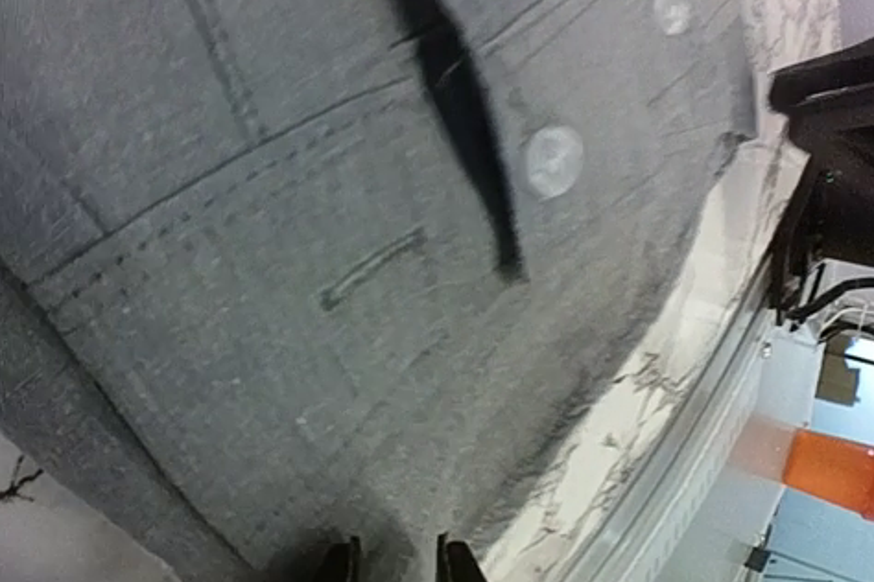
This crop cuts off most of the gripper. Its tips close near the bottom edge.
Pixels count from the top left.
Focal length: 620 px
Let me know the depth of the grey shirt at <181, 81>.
7.4 cm

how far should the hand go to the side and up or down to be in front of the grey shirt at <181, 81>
Left by 2.8 cm; up by 7.5 cm

